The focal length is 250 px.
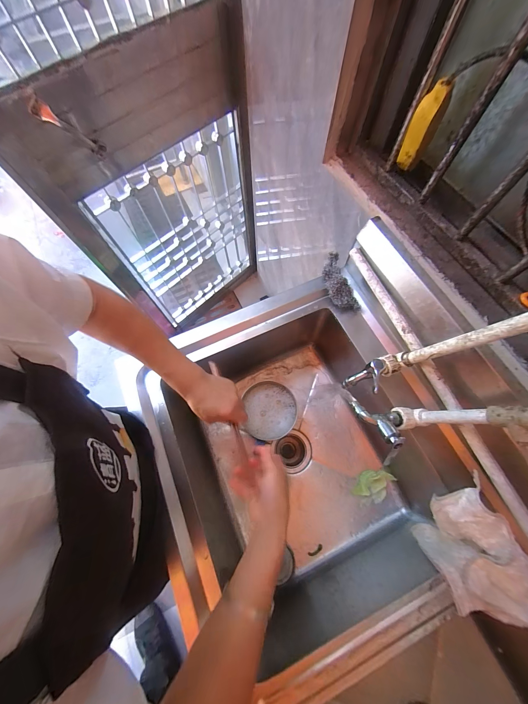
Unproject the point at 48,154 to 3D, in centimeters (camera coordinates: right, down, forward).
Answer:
(-50.5, -46.3, 57.5)

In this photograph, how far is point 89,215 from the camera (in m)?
0.70

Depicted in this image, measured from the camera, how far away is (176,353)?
1.293 feet

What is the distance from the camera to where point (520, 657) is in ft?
1.33

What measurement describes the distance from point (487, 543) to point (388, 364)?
0.954 feet

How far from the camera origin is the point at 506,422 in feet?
1.02

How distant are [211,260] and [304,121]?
0.84 meters

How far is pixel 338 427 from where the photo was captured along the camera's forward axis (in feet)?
2.27

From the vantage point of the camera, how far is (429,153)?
0.50 metres

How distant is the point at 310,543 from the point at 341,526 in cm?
8.7

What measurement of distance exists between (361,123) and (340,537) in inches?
36.73

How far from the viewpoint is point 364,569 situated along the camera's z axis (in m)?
0.50

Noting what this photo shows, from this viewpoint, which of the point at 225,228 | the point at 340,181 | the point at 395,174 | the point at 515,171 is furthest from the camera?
the point at 225,228

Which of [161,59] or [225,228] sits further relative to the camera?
[225,228]

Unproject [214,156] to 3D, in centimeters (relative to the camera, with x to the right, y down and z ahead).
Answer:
(-17.6, -69.0, 86.6)

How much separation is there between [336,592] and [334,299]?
58.2cm

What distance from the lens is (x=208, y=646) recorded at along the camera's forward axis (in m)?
0.26

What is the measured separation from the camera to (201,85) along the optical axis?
68.5 cm

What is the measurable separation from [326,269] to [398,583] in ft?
2.00

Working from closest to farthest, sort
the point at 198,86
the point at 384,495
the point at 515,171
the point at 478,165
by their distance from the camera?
the point at 515,171 < the point at 478,165 < the point at 384,495 < the point at 198,86

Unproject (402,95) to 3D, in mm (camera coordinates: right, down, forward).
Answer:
(266, -492, 471)

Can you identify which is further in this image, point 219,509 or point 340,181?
point 219,509
